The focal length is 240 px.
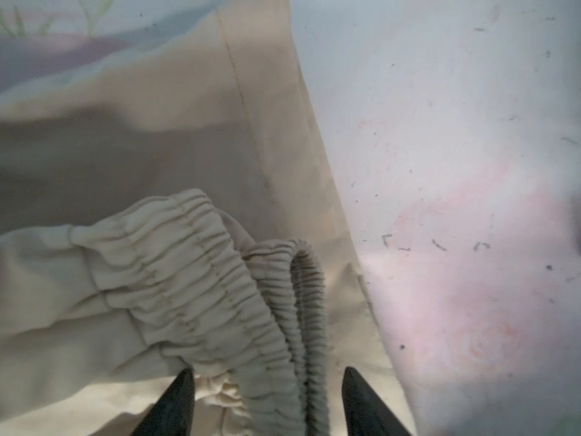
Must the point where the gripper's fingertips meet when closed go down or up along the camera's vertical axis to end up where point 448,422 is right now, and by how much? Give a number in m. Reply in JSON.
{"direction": "down", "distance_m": 0.067}

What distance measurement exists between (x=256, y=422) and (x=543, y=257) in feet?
0.589

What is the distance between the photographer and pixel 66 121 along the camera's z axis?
0.098m

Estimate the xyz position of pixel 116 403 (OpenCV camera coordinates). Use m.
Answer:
(-0.069, 0.069, 0.086)

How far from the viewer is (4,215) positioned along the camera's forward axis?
0.096 m

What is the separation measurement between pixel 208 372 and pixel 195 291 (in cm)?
2.9

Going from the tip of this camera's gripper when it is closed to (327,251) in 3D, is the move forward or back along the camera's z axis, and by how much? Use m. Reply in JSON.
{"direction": "forward", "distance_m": 0.042}

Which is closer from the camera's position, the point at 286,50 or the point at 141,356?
the point at 141,356

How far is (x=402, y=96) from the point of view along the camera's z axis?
0.132 metres

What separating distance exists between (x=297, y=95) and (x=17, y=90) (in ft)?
0.386

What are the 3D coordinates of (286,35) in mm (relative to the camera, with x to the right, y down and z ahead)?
(-3, -77, 117)

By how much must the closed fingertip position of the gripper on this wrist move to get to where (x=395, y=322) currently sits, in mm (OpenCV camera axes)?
(71, 1, 56)

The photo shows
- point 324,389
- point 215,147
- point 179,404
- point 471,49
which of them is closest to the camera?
point 179,404

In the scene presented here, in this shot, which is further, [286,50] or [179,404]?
[286,50]

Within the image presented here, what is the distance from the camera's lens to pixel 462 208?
0.472ft

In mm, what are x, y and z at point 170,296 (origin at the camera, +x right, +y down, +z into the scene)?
(-41, 25, 79)

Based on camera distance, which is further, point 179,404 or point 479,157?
point 479,157

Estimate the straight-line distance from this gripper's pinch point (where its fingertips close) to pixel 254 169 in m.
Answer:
0.084

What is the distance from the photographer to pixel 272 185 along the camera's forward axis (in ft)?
0.397

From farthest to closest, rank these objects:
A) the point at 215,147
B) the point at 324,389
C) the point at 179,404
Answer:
the point at 215,147
the point at 324,389
the point at 179,404

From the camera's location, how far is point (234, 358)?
82mm

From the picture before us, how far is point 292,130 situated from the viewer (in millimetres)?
122

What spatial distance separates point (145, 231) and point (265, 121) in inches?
2.82

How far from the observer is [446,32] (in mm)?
131

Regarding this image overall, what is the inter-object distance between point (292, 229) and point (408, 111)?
81mm

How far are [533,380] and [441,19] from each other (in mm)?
206

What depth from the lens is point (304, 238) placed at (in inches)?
5.00
